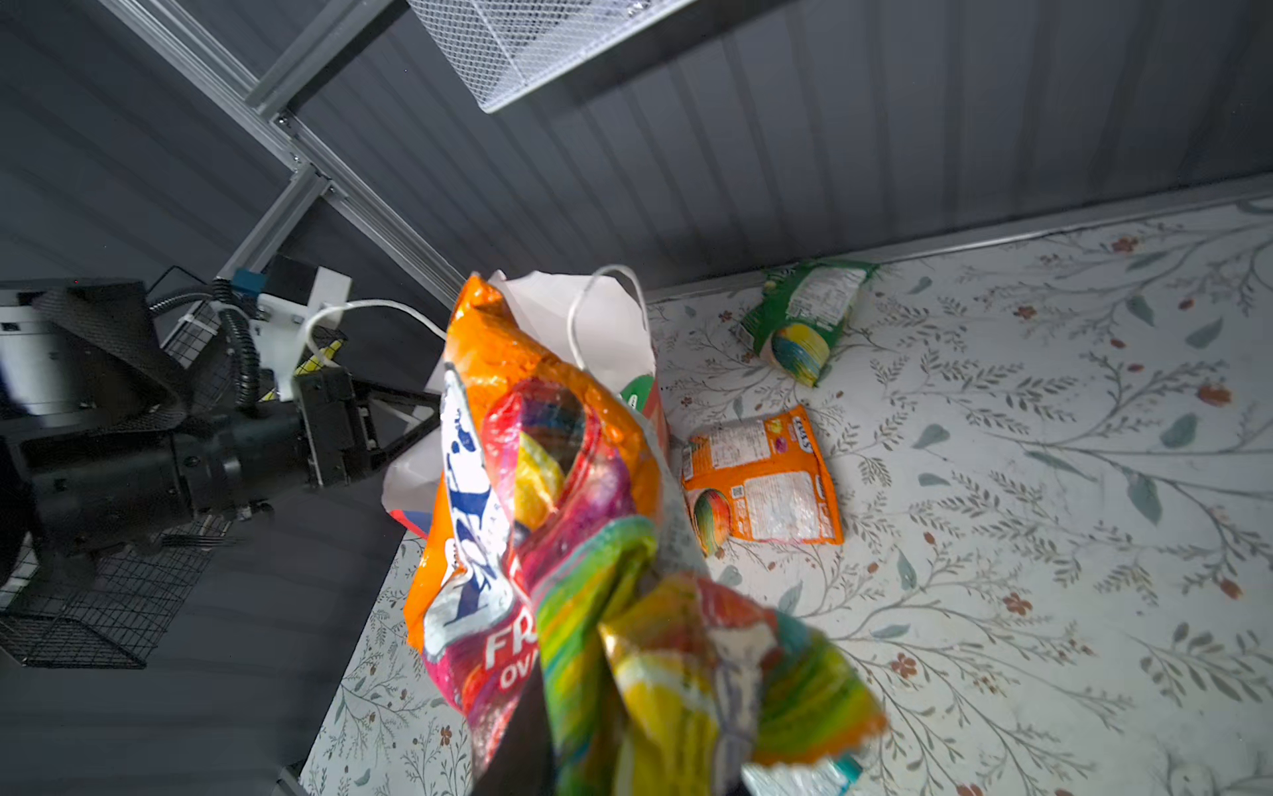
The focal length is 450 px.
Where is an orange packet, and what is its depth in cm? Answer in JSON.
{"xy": [758, 485], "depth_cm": 43.6}
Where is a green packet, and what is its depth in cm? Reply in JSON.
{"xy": [793, 330], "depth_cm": 49.2}
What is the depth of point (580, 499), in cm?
7.9
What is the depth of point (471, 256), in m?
0.774
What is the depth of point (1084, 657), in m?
0.302
